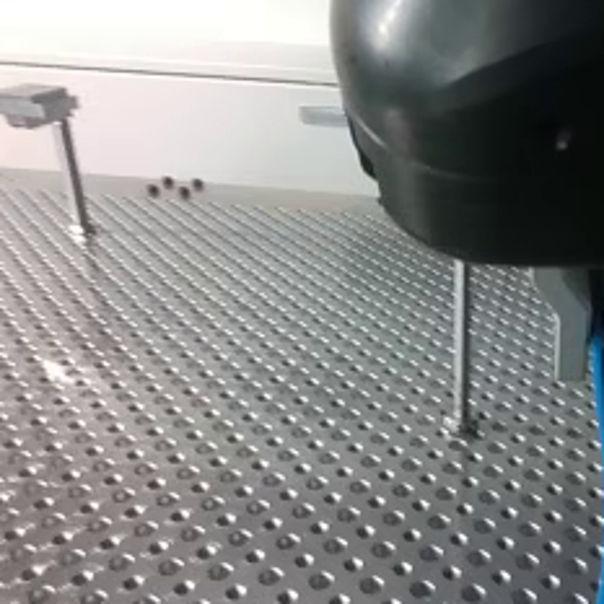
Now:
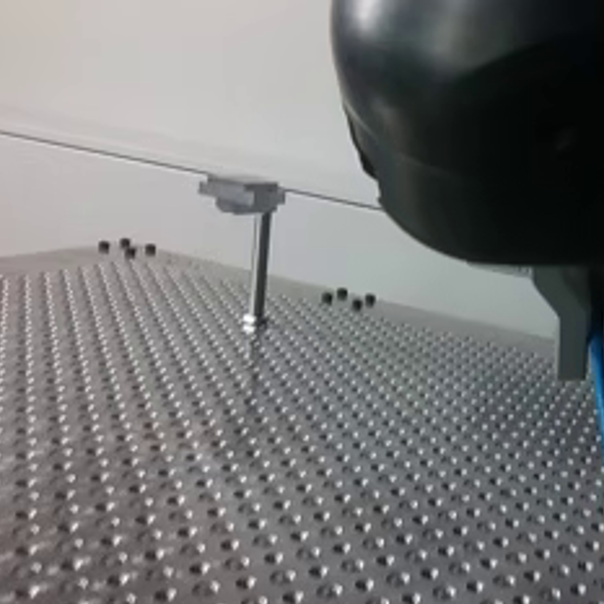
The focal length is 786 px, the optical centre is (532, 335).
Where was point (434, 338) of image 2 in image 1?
[273, 216]
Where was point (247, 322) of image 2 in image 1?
[75, 232]
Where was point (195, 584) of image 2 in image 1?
[72, 490]
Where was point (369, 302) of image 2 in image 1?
[197, 187]
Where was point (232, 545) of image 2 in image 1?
[100, 451]
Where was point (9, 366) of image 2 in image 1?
out of view
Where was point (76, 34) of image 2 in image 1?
out of view
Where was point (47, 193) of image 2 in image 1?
out of view
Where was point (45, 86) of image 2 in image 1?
out of view
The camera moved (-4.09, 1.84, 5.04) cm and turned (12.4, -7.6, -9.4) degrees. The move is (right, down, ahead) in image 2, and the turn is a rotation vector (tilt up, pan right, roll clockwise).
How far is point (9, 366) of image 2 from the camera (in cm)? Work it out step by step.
Match in image 1: out of view, so can't triangulate
Depth ~ 46.1 cm
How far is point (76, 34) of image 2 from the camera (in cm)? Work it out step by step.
Match in image 1: out of view, so can't triangulate
Depth ~ 155.6 cm
